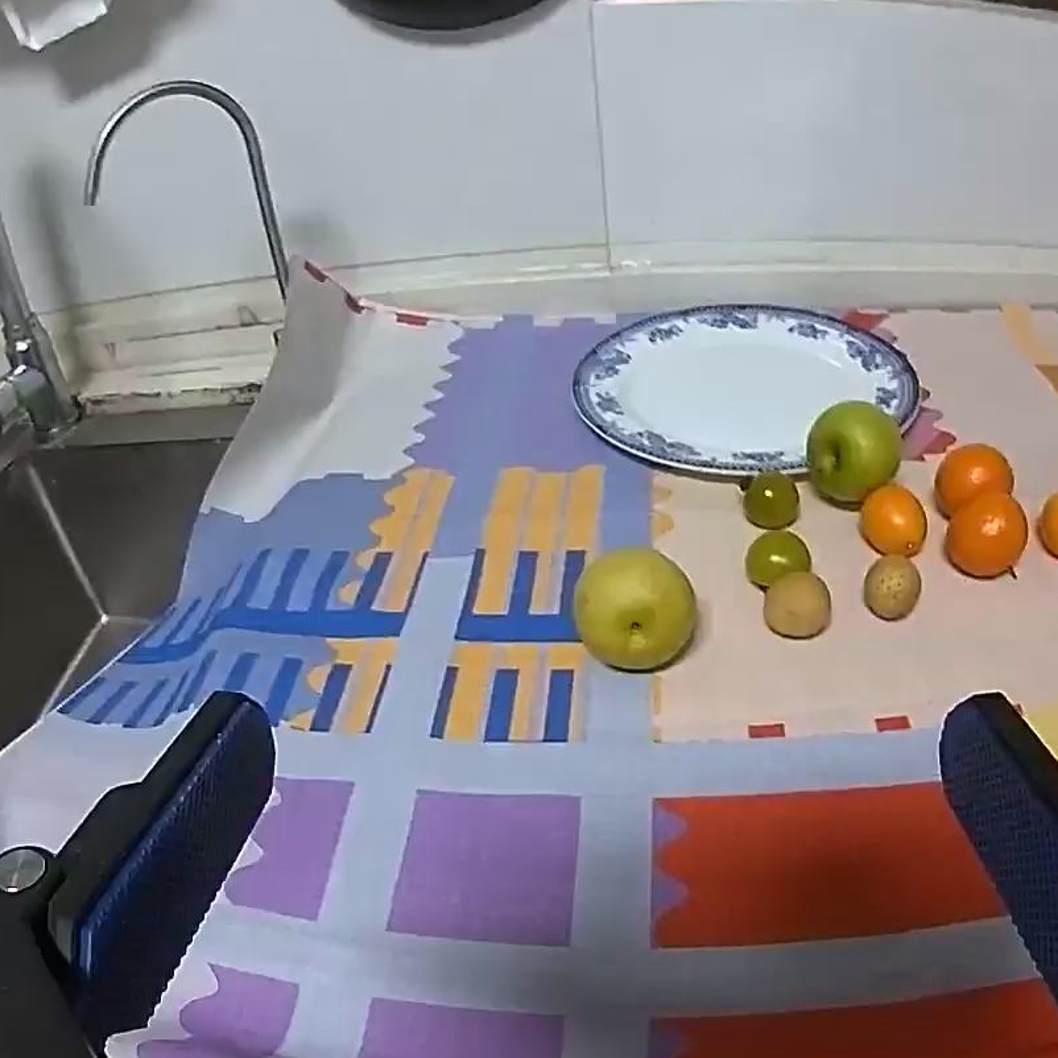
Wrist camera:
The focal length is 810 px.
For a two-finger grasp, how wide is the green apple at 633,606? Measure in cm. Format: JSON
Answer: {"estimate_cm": 5.0}
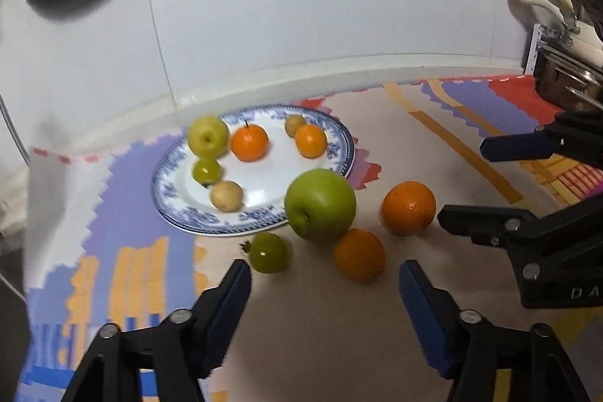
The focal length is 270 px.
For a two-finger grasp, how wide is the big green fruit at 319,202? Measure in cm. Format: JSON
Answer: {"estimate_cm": 4.8}
